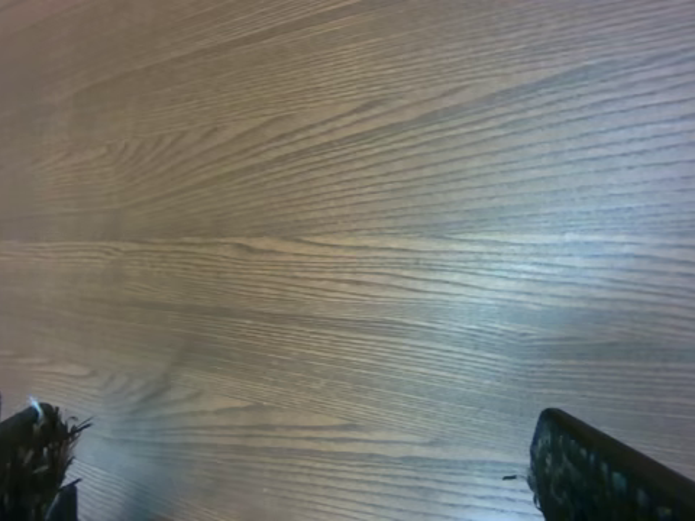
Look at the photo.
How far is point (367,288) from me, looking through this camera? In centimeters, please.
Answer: Measured from the camera, point (367,288) is 41.1 centimeters away.
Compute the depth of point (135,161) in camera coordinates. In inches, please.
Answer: In this image, the depth of point (135,161) is roughly 21.4 inches.
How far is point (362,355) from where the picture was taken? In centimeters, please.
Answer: The depth of point (362,355) is 41.1 centimeters.
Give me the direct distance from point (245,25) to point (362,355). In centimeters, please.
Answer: Going straight from point (245,25) to point (362,355) covers 35.5 centimeters.
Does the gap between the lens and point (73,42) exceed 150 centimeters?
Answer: no
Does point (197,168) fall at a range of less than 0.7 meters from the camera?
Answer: yes
